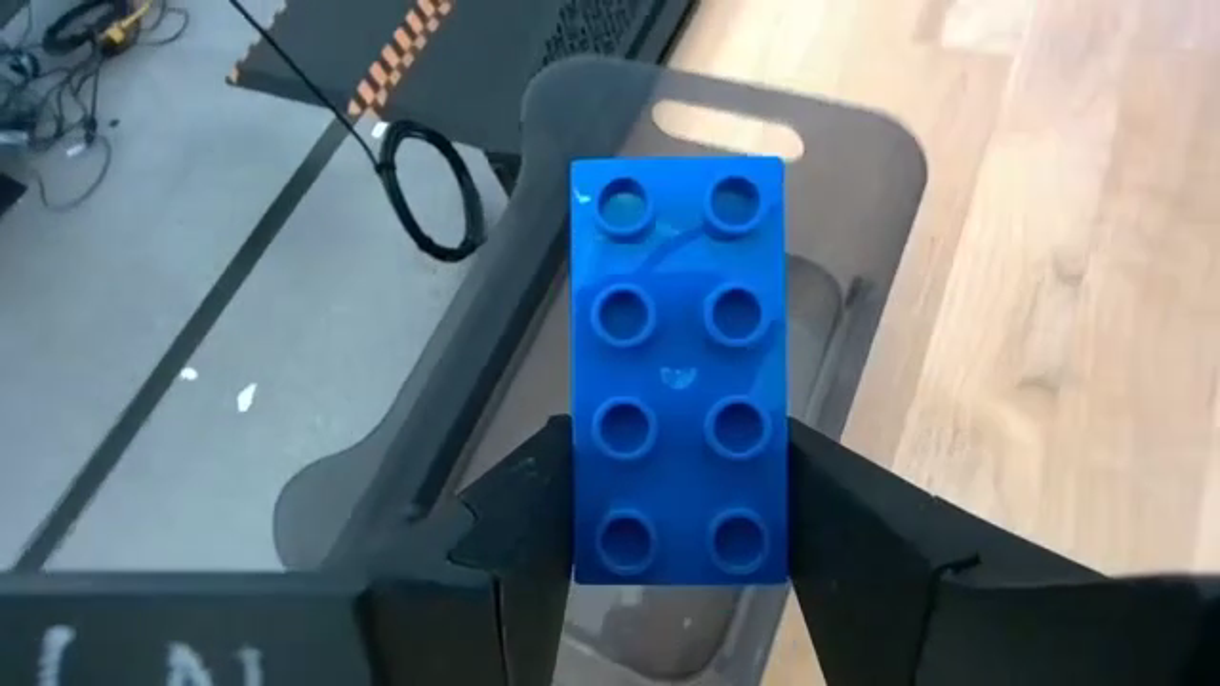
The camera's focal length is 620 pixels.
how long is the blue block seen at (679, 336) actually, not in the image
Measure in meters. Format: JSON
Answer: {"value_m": 0.061}
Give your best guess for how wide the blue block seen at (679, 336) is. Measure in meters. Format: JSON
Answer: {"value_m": 0.030}
